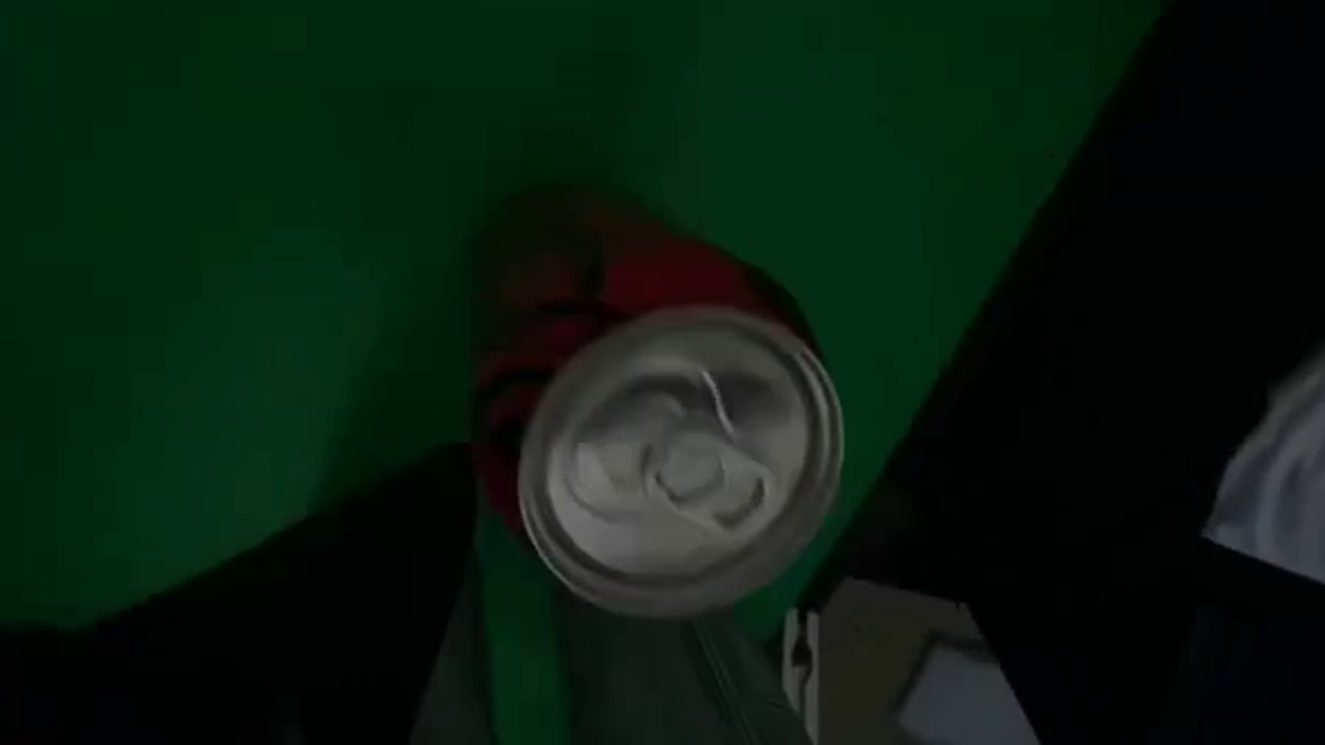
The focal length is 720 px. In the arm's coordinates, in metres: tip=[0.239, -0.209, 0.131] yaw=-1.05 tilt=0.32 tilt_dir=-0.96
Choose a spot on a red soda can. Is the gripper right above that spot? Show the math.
Red soda can: pixel (661, 445)
Spot straight below the gripper: (684, 461)
Error right in the picture ≈ -0.004 m
Error up in the picture ≈ 0.002 m
Picture right, in the arm's axes = (cos(yaw), sin(yaw)) = (cos(-1.05), sin(-1.05)) = (0.498, -0.867)
Picture up, in the arm's axes = (-sin(yaw), cos(yaw)) = (0.867, 0.498)
Move = error right × picture right + error up × picture up = -0.004 × (0.498, -0.867) + 0.002 × (0.867, 0.498) = (0.000, 0.004) m
Goal = tip + move = (0.239, -0.209) + (0.000, 0.004) = (0.239, -0.205) m
Length of the move = √(0.000² + 0.004²) = 0.004 m
Lined up (within 0.02 m)? 0.004 < 0.02, so yes
